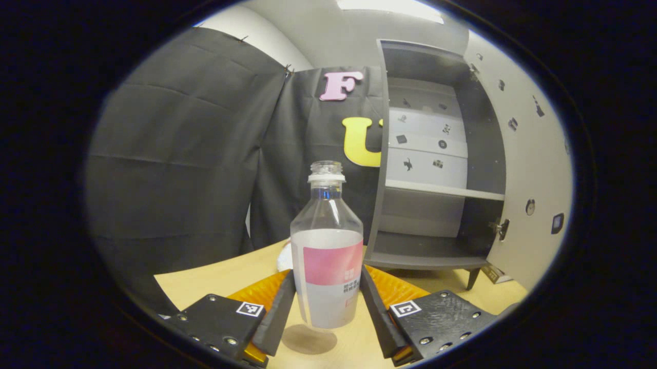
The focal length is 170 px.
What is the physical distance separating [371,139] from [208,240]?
111.8 cm

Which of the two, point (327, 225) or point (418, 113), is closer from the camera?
point (327, 225)

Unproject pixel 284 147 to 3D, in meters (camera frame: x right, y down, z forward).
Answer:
(-0.259, -0.266, 0.953)

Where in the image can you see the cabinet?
(436, 195)

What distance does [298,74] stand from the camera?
108.9 centimetres

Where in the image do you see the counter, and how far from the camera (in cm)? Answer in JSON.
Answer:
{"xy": [215, 282], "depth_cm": 30.4}

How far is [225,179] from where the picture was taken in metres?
0.776

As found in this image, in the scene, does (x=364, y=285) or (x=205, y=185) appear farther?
(x=205, y=185)

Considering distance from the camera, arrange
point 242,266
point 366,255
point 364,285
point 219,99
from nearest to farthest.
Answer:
point 364,285 < point 366,255 < point 242,266 < point 219,99

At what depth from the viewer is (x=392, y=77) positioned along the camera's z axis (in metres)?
0.644

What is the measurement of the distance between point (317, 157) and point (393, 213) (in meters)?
0.547

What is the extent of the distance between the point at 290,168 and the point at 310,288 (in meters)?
0.898

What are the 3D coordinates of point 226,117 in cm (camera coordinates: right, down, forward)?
(-57.3, -44.5, 73.0)

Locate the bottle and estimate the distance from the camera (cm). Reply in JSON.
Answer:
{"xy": [327, 246], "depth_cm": 9.8}

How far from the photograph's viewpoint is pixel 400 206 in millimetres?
583

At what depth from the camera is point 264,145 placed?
3.280ft

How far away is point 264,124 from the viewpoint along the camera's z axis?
97.5 centimetres

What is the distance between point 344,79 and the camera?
3.211 ft

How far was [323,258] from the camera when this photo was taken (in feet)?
0.318

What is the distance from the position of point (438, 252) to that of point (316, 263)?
0.457 m
